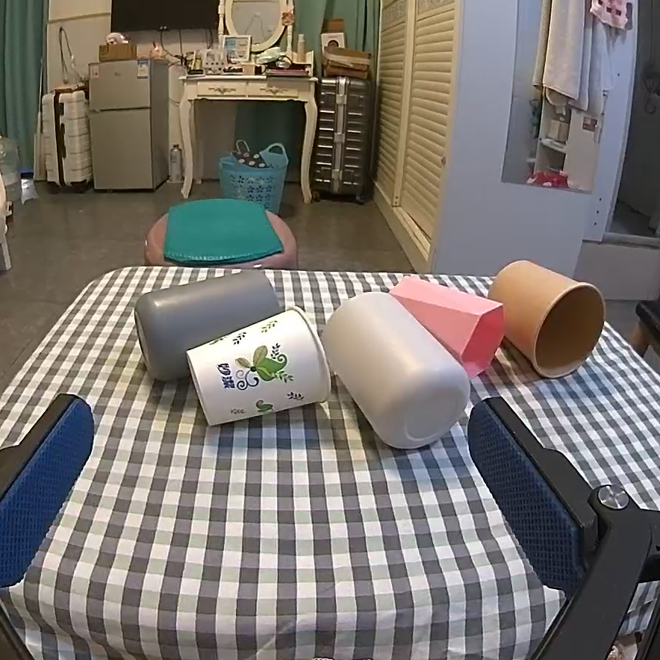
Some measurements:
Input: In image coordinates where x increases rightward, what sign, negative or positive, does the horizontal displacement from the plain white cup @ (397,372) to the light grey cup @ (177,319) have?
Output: Negative
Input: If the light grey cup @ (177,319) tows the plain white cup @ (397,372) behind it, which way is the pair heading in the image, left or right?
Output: Left
